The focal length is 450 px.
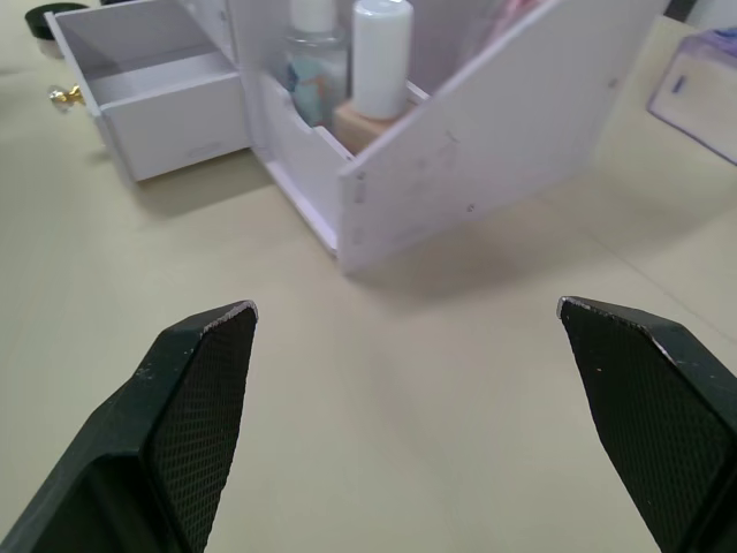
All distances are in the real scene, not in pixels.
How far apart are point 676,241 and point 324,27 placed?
10.32 inches

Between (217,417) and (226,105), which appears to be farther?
(226,105)

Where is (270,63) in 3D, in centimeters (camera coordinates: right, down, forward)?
(-6.1, -12.8, 27.2)

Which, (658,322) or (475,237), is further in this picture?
(475,237)

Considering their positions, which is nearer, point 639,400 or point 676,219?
point 639,400

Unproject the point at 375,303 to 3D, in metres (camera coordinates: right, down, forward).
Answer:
(0.003, 0.016, 0.250)

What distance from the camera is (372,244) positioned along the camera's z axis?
9.82 inches

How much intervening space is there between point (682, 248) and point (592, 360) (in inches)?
10.48

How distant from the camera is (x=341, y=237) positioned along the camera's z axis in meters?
0.233

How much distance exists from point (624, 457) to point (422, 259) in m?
0.201

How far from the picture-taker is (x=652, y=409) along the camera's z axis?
7.0 cm

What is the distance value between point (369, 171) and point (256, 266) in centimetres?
9.5

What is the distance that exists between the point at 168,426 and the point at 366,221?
18.1 cm

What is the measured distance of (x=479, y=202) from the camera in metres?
0.279

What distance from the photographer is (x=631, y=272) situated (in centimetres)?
27.9

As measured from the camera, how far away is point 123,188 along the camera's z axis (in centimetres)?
29.7

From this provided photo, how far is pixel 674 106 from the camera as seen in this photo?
37.1cm

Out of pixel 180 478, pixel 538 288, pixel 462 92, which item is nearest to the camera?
pixel 180 478

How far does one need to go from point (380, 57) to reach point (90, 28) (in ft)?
0.883

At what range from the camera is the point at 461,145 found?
230 mm

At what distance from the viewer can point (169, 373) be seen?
0.211 feet

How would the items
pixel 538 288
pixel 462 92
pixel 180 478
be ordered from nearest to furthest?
pixel 180 478 < pixel 462 92 < pixel 538 288

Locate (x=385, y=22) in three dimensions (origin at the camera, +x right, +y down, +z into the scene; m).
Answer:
(0.006, -0.103, 0.183)
